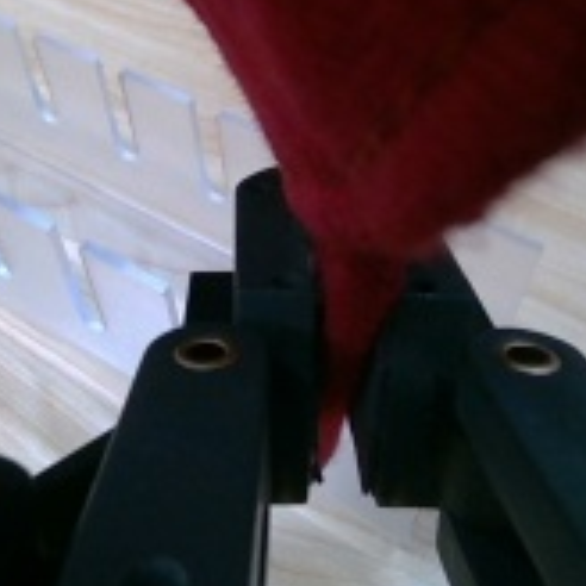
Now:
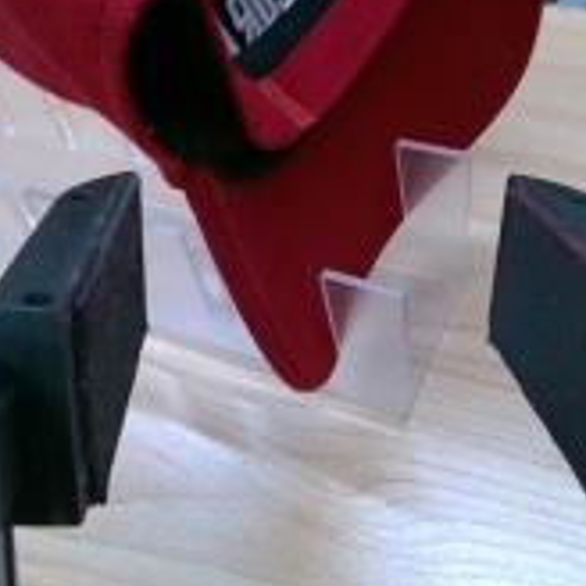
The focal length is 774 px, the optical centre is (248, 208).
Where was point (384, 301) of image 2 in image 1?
hidden
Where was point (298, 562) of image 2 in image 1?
out of view
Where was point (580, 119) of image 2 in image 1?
out of view
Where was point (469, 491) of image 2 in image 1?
out of view
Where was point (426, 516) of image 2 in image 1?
out of view
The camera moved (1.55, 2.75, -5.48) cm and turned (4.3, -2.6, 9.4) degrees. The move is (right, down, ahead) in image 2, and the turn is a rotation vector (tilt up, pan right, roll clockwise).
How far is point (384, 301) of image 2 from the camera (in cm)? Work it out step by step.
Same point in image 1: hidden, so can't triangulate
Depth by eye: about 21.8 cm
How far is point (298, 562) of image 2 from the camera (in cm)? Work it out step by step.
Same point in image 1: out of view, so can't triangulate
Depth by eye: about 23.1 cm
